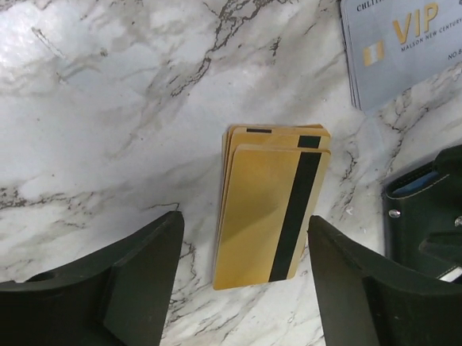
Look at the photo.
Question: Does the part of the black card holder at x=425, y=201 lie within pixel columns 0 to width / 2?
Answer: no

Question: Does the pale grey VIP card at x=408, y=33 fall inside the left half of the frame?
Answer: no

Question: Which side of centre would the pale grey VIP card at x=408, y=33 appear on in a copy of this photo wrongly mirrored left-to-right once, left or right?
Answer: left

